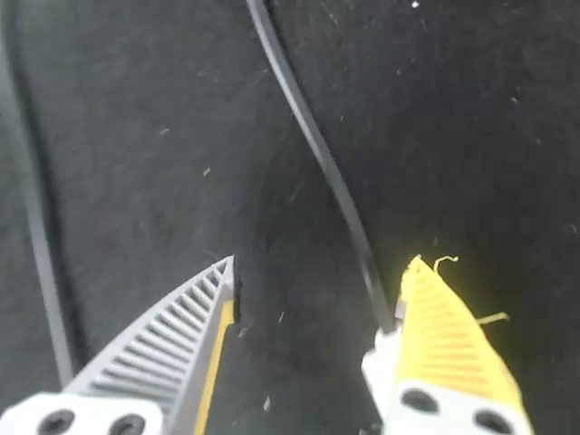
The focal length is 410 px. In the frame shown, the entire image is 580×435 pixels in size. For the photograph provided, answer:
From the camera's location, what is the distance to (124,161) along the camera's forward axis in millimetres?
138

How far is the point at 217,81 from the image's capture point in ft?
0.446

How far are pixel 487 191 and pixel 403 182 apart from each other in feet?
0.098

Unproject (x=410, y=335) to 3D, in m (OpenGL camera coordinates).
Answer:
(0.030, -0.029, -0.096)

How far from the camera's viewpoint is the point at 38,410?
7.0 cm

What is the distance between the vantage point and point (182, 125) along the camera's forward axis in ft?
0.451

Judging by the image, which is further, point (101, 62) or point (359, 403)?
point (359, 403)

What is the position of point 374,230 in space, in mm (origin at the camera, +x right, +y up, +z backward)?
(34, -6, -146)

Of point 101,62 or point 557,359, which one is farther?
point 557,359

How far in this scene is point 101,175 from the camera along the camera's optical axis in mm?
138

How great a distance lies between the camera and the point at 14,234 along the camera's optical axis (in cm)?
13.7

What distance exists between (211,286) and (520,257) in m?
0.112

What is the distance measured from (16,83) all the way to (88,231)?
52 mm

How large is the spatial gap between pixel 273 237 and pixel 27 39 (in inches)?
3.99

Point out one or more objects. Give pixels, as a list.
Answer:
- thin black cable (308,136)

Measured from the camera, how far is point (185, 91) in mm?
136

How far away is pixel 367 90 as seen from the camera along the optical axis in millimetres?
139
